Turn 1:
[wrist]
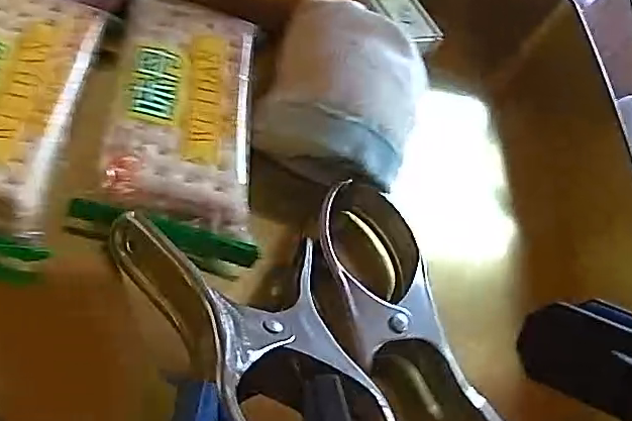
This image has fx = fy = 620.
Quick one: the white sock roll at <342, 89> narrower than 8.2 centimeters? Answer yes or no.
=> yes
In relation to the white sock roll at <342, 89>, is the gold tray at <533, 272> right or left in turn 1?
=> right
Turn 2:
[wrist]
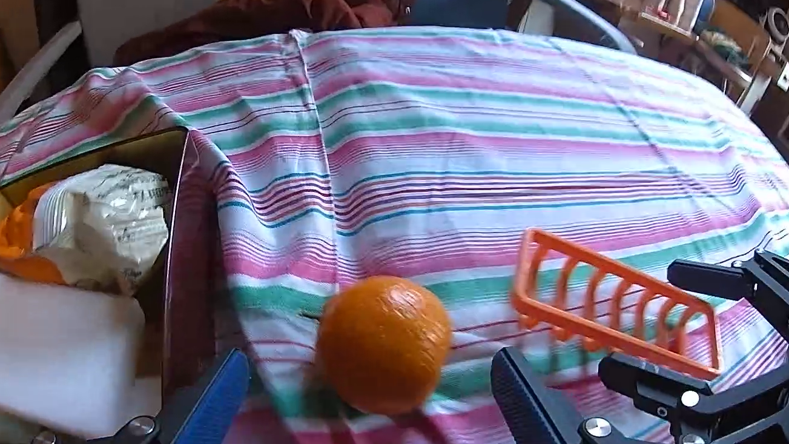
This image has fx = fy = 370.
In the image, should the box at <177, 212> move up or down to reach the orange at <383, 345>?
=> down
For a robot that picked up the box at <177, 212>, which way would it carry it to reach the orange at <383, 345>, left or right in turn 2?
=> right
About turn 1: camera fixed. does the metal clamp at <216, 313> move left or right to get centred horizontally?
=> right
